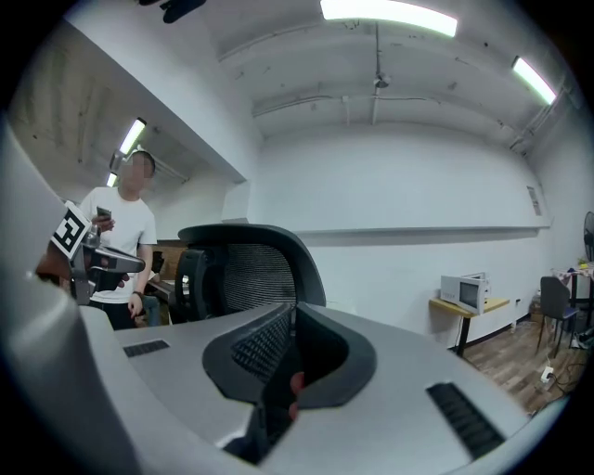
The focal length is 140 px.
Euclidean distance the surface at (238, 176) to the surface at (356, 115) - 1.90 m
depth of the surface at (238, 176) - 1.64 m
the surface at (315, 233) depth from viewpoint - 1.63 m
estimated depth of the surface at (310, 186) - 1.63 m
